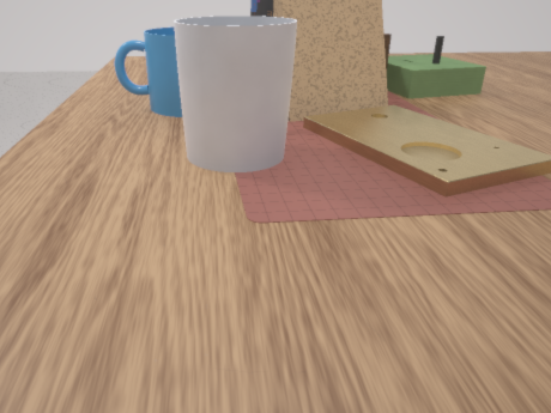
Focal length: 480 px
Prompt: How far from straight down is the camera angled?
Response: around 64 deg

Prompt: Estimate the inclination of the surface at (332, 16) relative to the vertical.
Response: around 22 deg

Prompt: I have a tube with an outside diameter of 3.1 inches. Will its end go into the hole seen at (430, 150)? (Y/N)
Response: N

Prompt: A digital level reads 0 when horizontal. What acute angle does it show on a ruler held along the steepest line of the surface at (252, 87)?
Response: around 87 deg

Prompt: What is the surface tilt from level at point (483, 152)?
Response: around 0 deg

